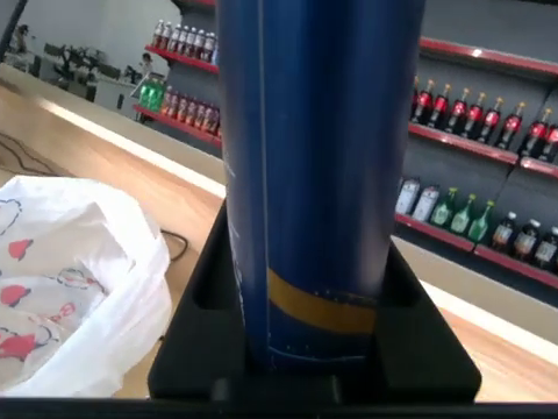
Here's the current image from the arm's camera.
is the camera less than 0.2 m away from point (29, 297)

No.

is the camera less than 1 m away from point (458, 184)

No.

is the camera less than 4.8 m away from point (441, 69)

Yes.

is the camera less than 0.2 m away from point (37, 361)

No.

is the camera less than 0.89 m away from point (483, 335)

Yes.

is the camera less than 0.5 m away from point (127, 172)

No.

